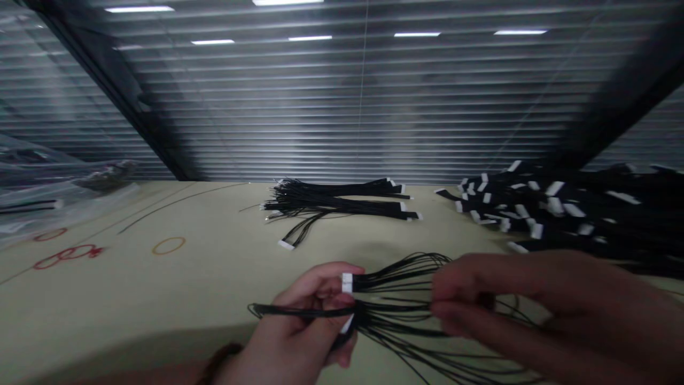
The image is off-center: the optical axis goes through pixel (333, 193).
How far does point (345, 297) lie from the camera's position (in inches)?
5.20

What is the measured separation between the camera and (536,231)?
0.273 m

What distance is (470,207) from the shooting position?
35.5 centimetres

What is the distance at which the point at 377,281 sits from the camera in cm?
14.4

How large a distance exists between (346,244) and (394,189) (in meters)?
0.243

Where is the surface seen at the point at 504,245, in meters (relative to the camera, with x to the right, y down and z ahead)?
(0.262, 0.105, 0.260)

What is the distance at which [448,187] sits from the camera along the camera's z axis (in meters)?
0.443

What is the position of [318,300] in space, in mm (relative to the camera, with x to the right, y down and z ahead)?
(-13, 127, 153)

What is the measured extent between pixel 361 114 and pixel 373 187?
329 mm

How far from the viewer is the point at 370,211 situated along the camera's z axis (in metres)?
0.359

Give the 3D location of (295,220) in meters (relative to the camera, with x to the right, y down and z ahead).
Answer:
(-0.075, 0.071, 0.343)

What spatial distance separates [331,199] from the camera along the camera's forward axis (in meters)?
0.399

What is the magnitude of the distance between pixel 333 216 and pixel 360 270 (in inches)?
8.03

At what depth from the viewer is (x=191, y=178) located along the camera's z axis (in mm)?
536

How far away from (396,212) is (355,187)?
139mm

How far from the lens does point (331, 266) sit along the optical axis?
5.82 inches

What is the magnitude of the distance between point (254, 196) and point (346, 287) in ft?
1.193

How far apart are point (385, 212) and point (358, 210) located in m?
0.056
